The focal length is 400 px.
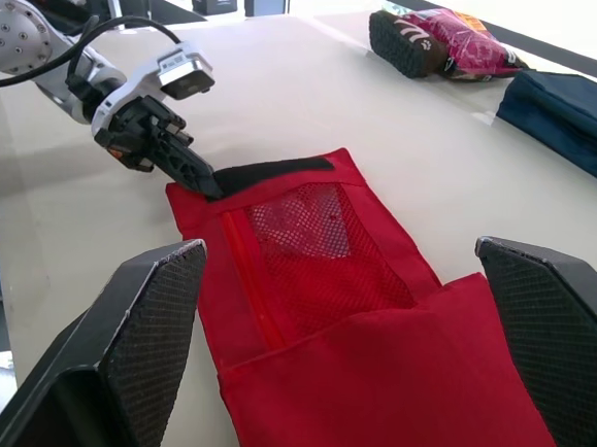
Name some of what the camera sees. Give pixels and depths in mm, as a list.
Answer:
- pouch [319, 241]: 333 mm

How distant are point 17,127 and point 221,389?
385mm

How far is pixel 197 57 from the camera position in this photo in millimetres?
356

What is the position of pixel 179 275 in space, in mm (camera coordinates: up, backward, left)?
(-11, -83, 25)

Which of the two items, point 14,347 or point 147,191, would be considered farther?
point 147,191

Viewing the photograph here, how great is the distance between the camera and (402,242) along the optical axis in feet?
1.12

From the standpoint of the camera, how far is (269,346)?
10.13 inches

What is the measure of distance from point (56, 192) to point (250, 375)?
0.27 metres

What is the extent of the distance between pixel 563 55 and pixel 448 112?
399 mm

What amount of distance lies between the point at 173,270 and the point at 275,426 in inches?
6.47

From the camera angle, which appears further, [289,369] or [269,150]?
[269,150]

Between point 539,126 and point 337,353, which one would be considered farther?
point 539,126

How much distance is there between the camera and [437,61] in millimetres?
618

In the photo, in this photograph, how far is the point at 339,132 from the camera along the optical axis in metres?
0.49

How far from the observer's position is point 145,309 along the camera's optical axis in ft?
0.22

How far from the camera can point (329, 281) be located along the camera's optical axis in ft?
0.99

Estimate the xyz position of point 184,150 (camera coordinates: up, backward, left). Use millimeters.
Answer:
(65, -360, 103)

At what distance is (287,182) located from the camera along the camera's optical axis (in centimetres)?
37.5
